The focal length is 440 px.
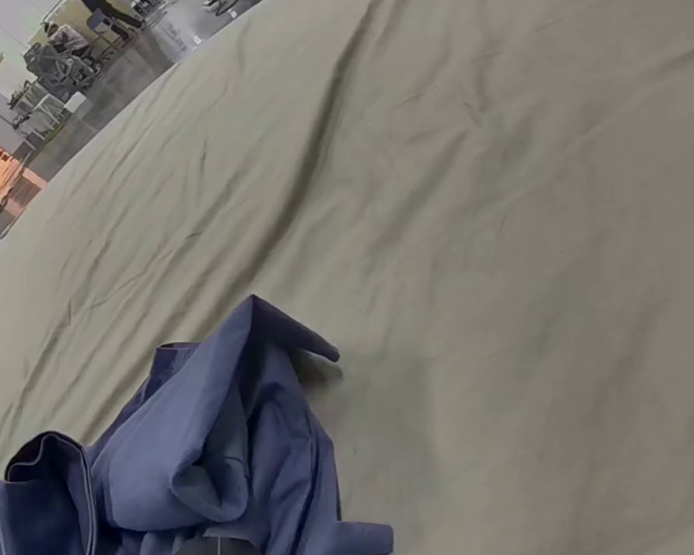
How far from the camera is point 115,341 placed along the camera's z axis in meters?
0.38

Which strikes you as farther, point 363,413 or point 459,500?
point 363,413

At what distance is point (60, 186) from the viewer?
0.92 metres

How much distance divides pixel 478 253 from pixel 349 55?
338 mm

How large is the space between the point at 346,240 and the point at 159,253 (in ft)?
0.74

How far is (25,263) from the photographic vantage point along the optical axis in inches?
28.74

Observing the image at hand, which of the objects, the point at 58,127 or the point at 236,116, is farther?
the point at 58,127

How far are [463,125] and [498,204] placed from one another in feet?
0.29

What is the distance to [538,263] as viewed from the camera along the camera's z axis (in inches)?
9.28

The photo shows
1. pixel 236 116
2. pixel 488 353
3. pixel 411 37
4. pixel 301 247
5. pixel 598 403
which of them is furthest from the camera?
pixel 236 116

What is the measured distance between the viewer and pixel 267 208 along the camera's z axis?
0.37 meters

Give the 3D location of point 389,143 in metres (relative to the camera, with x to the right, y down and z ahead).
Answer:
(0.037, -0.107, 0.353)

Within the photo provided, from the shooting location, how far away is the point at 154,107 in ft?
2.65

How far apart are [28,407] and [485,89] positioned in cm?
56.2

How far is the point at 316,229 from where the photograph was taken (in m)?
0.33

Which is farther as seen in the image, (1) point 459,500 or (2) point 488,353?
(2) point 488,353

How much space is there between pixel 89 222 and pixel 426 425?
2.051 ft

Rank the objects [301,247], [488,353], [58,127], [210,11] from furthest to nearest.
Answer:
[58,127]
[210,11]
[301,247]
[488,353]

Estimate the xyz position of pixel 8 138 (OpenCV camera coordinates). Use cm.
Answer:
(-540.7, -268.0, 579.9)

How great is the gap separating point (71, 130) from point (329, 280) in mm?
5582

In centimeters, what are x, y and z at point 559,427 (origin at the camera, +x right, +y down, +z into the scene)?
(9.9, 6.1, 18.3)

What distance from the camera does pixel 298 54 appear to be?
567mm

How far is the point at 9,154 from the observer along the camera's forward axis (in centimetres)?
585.9
